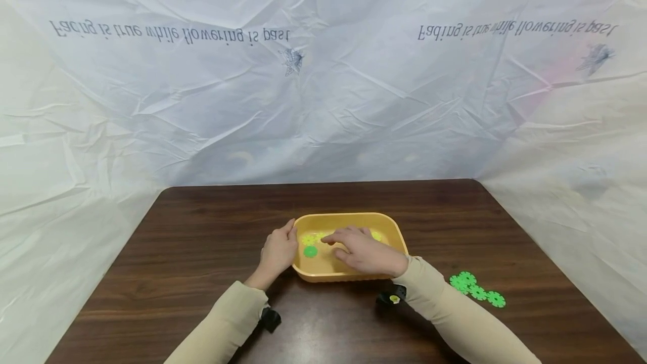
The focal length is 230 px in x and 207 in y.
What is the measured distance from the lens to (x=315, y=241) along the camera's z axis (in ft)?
1.85

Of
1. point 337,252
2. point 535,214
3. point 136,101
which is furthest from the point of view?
point 535,214

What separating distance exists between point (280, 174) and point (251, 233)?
0.673 feet

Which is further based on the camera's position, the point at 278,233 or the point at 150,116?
the point at 150,116

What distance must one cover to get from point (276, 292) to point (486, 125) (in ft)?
2.18

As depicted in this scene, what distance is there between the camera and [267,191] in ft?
2.35

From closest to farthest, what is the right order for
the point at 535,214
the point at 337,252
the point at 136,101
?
the point at 337,252 → the point at 136,101 → the point at 535,214

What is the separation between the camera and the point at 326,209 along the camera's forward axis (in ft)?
2.10

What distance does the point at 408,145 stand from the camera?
0.63m

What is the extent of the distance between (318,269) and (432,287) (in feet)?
0.78

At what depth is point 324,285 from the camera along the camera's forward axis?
488 mm

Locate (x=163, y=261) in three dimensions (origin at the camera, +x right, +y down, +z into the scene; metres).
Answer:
(-0.354, 0.201, 0.520)

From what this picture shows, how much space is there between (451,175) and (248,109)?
651mm

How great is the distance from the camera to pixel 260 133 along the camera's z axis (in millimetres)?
567

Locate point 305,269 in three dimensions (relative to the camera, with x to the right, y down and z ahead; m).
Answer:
(-0.037, 0.215, 0.511)

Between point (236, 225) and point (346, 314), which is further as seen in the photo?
point (236, 225)

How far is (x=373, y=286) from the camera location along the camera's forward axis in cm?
47.6

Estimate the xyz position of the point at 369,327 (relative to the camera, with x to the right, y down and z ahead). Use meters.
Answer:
(0.085, 0.298, 0.427)

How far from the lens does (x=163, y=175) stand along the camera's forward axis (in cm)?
67.1

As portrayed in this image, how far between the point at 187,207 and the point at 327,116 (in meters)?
0.48

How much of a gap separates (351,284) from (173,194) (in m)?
0.58

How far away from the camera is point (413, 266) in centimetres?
35.9

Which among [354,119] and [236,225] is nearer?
[354,119]
